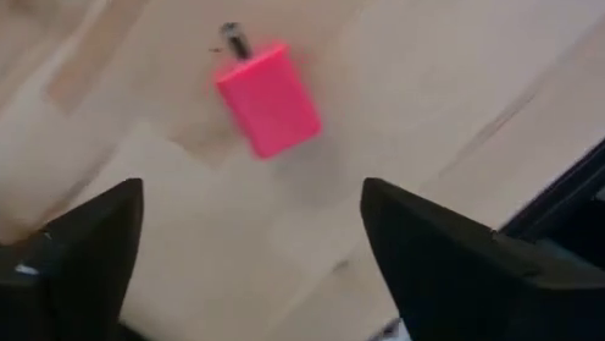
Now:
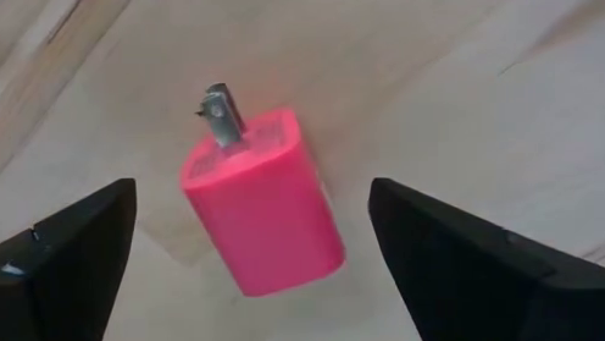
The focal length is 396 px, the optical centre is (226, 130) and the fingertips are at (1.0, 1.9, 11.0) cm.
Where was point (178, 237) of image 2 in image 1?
[206, 147]
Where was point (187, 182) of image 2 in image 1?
[217, 79]
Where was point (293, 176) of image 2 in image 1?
[287, 67]
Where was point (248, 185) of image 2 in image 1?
[260, 75]
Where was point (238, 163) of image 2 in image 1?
[252, 64]
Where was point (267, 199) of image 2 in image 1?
[273, 84]
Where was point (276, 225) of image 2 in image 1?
[279, 102]
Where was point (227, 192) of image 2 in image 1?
[246, 80]
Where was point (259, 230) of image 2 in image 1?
[269, 106]
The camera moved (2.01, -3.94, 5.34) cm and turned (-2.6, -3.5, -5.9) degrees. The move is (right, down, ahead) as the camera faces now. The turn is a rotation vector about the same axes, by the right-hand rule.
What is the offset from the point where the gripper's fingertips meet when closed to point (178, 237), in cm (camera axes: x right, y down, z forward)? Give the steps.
Same point in image 1: (206, 147)
Lens distortion: small
Corrected for the turn = (206, 147) rotated by (2.6, 3.5, 5.9) degrees = (229, 128)
Parallax in y = 128 - 237 = -109 px
Pixels from centre = 128 - 130 = -2 px
Depth = (focal length * move down - pixels from centre * move ahead) / parallax = (396 * (-3.94) - (-2) * 5.34) / (-109) = (-1560.24 - (-10.68)) / (-109) = -1549.56 / (-109) = 14.2 cm
Right of the camera = (x - centre x) * depth / focal length = (178 - 226) * 14.2 / 396 = -1.7 cm
Down from the camera = (y - centre y) * depth / focal length = (237 - 130) * 14.2 / 396 = 3.8 cm
From the fingertips = (right, down, depth) - fingertips = (-1.7, 3.8, 14.2) - (1.0, 1.9, 11.0) = (-2.7, 1.9, 3.2) cm
Between the fingers? no
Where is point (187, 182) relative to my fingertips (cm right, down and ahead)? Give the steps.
Same point in image 1: (217, 79)
Lens distortion: small
Corrected for the turn = (217, 79) rotated by (2.6, 3.5, 5.9) degrees = (247, 61)
Parallax in y = 61 - 182 = -121 px
Pixels from centre = 61 - 130 = -69 px
Depth = (focal length * move down - pixels from centre * move ahead) / parallax = (396 * (-3.94) - (-69) * 5.34) / (-121) = (-1560.24 - (-368.46)) / (-121) = -1191.78 / (-121) = 9.8 cm
Right of the camera = (x - centre x) * depth / focal length = (187 - 226) * 9.8 / 396 = -1.0 cm
Down from the camera = (y - centre y) * depth / focal length = (182 - 130) * 9.8 / 396 = 1.3 cm
From the fingertips = (right, down, depth) - fingertips = (-1.0, 1.3, 9.8) - (1.0, 1.9, 11.0) = (-2.0, -0.6, -1.2) cm
Between the fingers? yes
